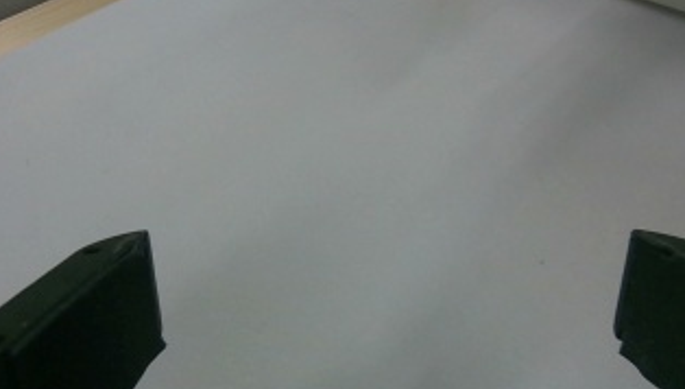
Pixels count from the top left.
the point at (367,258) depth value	210 mm
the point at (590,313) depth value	186 mm
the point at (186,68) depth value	310 mm
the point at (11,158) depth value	266 mm
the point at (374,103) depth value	277 mm
